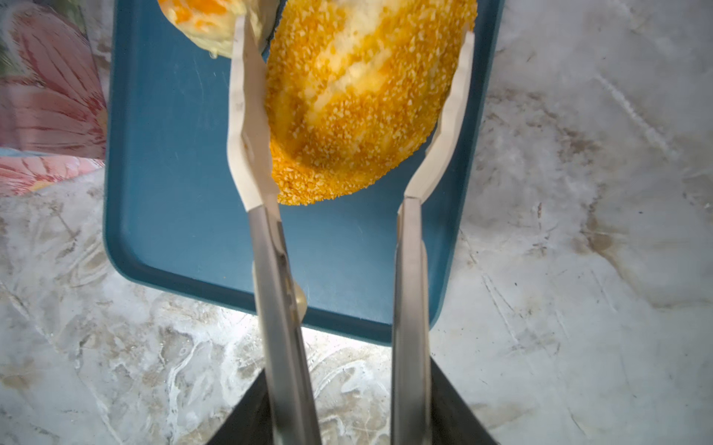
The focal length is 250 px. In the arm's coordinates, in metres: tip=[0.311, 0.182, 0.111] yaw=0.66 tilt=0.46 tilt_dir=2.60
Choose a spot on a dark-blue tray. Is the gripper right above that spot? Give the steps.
Dark-blue tray: pixel (176, 234)
Where the gripper would land: (370, 288)
Error right in the picture ≈ -0.158 m
Error up in the picture ≈ 0.036 m
Picture right, in the arm's axes = (cos(yaw), sin(yaw)) = (cos(0.66), sin(0.66)) = (0.790, 0.613)
Picture up, in the arm's axes = (-sin(yaw), cos(yaw)) = (-0.613, 0.790)
Move = error right × picture right + error up × picture up = -0.158 × (0.790, 0.613) + 0.036 × (-0.613, 0.790) = (-0.147, -0.068) m
Goal = tip + move = (0.311, 0.182) + (-0.147, -0.068) = (0.164, 0.114) m
Length of the move = √((-0.147)² + (-0.068)²) = 0.162 m
Lined up (within 0.02 m)? 0.162 ≥ 0.02, so no
